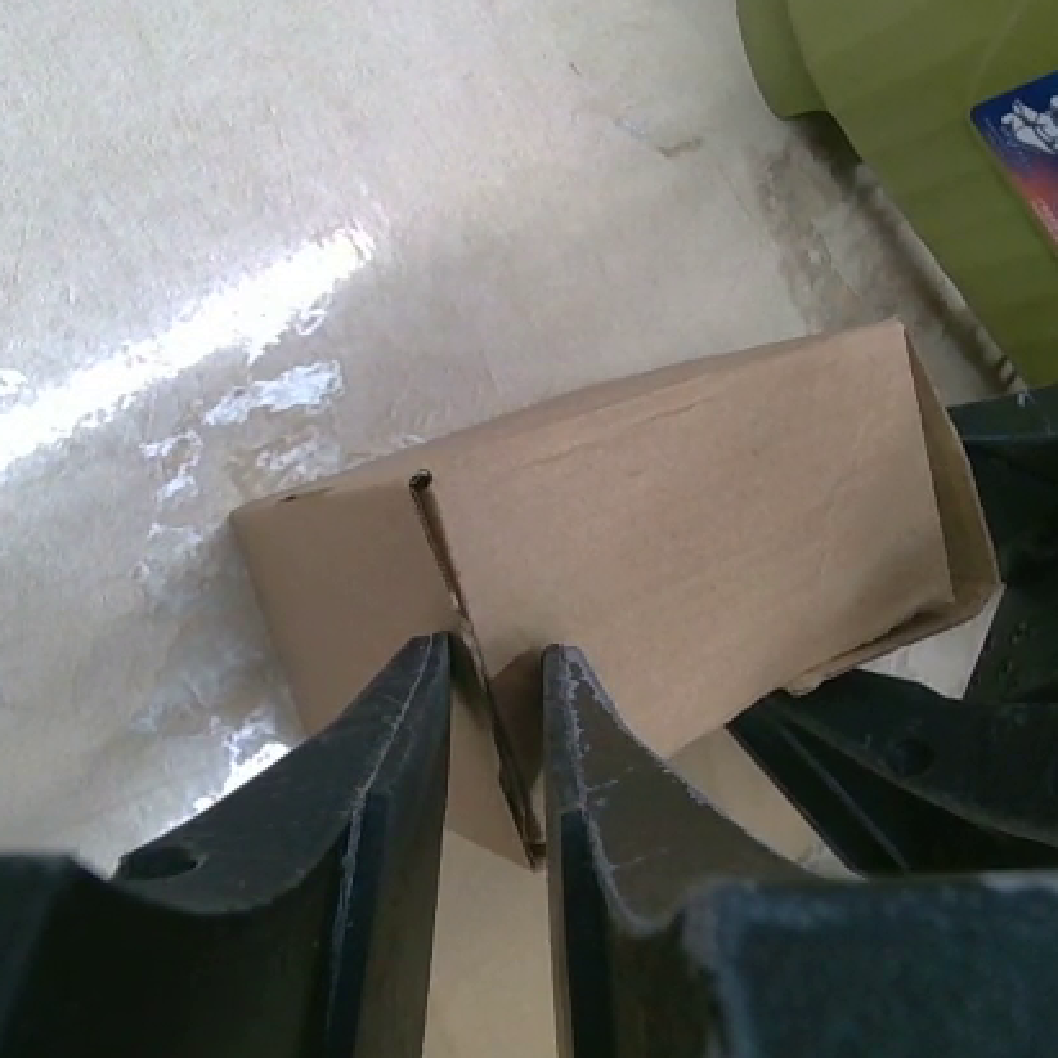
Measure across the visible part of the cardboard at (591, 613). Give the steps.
Real size ≈ 14.6 cm
Edges: (301, 713), (970, 483)
Size in the image = sqrt((970 - 301)^2 + (713 - 483)^2) = 707 px
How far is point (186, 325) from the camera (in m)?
0.221
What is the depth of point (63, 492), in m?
0.206
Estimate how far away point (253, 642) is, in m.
0.224
